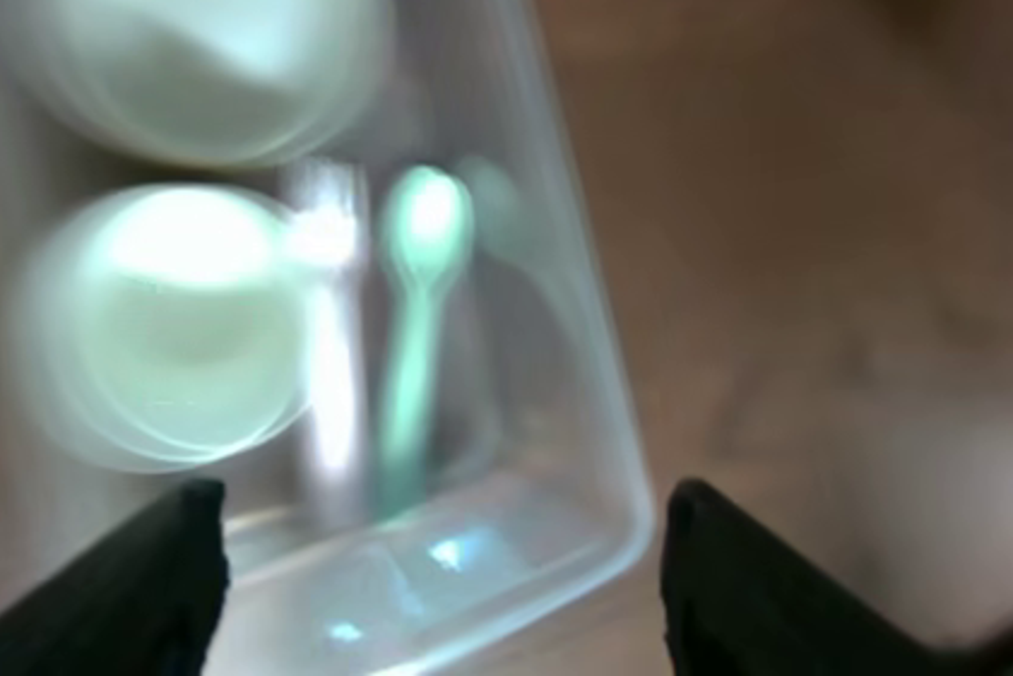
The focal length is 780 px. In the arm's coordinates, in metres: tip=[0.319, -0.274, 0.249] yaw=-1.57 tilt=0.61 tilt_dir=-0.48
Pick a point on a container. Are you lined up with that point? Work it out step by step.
Container: pixel (381, 600)
Going straight down, the gripper lands at: (276, 389)
Offset right in the image: about 0.064 m
Offset up in the image: about -0.109 m
Image right, in the arm's axes = (cos(yaw), sin(yaw)) = (cos(-1.57), sin(-1.57)) = (0.001, -1.000)
Image up, in the arm's axes = (-sin(yaw), cos(yaw)) = (1.000, 0.001)
Move = offset right * image right + offset up * image up = 0.064 * (0.001, -1.000) + (-0.109) * (1.000, 0.001) = (-0.109, -0.064) m
New position = tip + move = (0.319, -0.274) + (-0.109, -0.064) = (0.210, -0.338) m
Length of the move = sqrt((-0.109)^2 + (-0.064)^2) = 0.126 m
Lined up (within 0.02 m)? 0.126 >= 0.02, so no
